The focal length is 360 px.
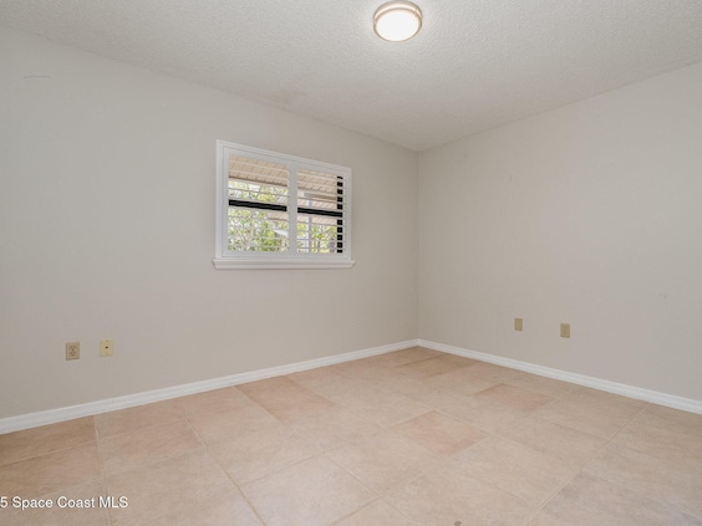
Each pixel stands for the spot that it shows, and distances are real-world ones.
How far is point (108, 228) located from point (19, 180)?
50cm

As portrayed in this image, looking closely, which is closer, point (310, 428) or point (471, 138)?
point (310, 428)

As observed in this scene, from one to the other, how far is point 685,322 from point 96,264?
13.0 ft

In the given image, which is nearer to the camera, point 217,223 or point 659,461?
point 659,461

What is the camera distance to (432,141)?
154 inches

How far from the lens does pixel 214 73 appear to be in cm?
261

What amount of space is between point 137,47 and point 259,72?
0.76 metres

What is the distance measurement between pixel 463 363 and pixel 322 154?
8.07 ft

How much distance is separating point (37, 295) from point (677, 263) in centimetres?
416

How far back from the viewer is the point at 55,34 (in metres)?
2.20

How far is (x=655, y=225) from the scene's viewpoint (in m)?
2.50

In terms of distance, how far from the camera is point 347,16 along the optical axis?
6.55ft

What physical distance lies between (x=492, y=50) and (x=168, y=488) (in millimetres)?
2975

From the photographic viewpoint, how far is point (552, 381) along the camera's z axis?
2951mm

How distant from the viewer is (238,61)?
245cm

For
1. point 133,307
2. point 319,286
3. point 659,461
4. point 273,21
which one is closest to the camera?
point 659,461

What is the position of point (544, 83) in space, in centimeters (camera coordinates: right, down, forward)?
(147, -135, 264)

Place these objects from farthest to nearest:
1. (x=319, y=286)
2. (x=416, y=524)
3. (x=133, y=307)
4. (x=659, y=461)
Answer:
1. (x=319, y=286)
2. (x=133, y=307)
3. (x=659, y=461)
4. (x=416, y=524)

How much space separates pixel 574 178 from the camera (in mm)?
2931

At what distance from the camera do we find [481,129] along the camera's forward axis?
11.7 ft

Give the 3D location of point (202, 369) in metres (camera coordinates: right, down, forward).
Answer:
(-1.14, 0.82, 2.76)

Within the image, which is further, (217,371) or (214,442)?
(217,371)

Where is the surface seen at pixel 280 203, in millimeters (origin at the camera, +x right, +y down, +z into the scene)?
(-612, -522, 3131)
